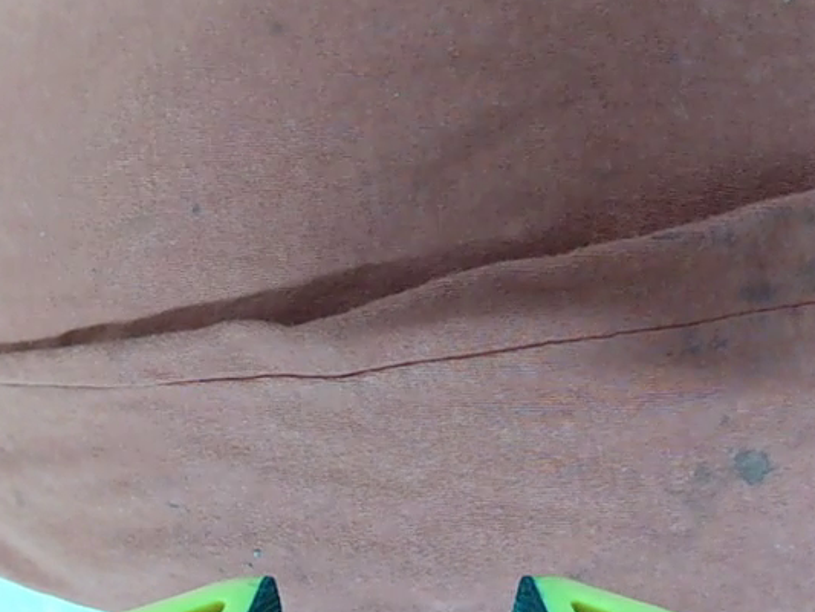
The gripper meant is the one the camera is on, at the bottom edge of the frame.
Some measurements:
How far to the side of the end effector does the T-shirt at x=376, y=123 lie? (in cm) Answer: 0.6cm left
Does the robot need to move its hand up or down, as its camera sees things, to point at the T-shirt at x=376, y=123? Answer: up
